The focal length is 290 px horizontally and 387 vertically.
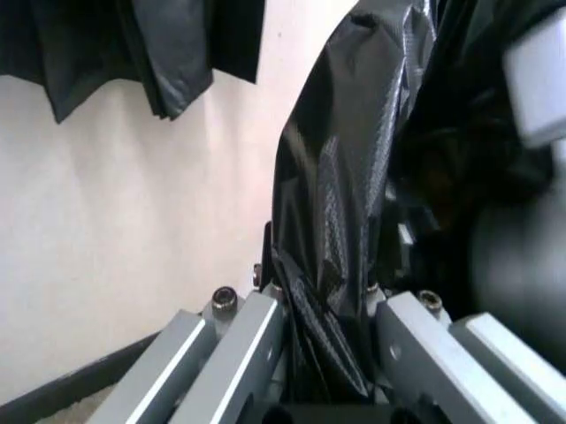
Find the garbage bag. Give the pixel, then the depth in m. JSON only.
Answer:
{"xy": [336, 230], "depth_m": 0.084}

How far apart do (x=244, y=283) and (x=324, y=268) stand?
53.9cm

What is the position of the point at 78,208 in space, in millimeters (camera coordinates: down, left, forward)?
(-5, 256, 357)

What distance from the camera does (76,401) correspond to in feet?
1.515

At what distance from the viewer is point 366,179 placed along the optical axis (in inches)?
3.21

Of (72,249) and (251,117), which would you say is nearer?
(72,249)

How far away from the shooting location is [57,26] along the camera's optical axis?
0.232 meters

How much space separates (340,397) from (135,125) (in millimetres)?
363

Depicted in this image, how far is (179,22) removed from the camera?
0.953ft

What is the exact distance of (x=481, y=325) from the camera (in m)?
0.074

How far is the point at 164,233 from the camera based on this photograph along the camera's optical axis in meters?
0.446

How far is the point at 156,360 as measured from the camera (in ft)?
0.230

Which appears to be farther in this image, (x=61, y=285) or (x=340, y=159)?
(x=61, y=285)

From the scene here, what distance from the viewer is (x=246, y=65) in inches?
14.02

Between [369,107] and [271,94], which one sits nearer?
[369,107]

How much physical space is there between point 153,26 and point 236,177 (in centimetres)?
23.6

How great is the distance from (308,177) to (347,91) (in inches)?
0.93

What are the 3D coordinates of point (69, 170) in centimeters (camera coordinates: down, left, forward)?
(-3.9, 25.0, 33.5)
